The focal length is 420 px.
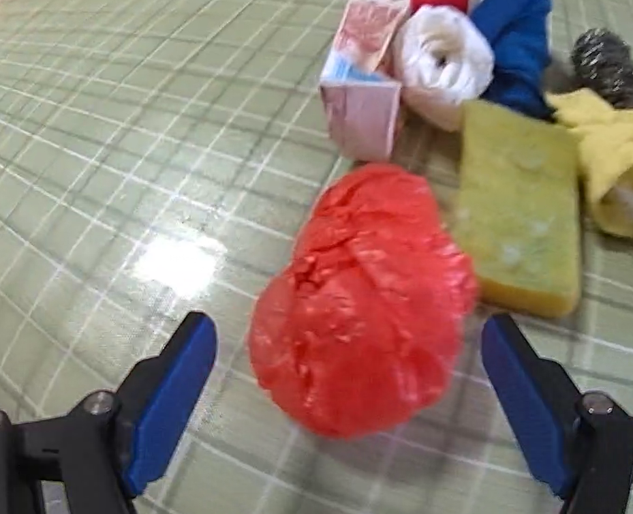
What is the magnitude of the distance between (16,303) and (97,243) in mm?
57

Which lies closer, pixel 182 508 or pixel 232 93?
pixel 182 508

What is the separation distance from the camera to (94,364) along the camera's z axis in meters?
0.156

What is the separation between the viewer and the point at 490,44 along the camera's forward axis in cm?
21.9

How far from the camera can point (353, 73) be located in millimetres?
179

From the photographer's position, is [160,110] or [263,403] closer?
[263,403]

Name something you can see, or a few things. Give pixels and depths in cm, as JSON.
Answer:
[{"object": "red plastic bag", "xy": [362, 296], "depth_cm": 12.0}]

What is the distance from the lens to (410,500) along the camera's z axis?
0.127m

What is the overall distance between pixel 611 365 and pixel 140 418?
0.180m

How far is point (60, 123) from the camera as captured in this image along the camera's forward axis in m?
0.235

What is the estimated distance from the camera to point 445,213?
18.8cm

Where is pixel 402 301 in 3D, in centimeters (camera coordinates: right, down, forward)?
(2.5, 1.3, 12.0)

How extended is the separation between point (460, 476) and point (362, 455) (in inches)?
1.47

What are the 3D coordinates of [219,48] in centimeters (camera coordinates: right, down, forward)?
(-7.2, -14.7, 26.6)

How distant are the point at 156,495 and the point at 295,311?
9.2 cm

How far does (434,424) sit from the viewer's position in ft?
0.467

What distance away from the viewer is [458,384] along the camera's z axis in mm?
149

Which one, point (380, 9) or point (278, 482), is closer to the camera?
point (278, 482)
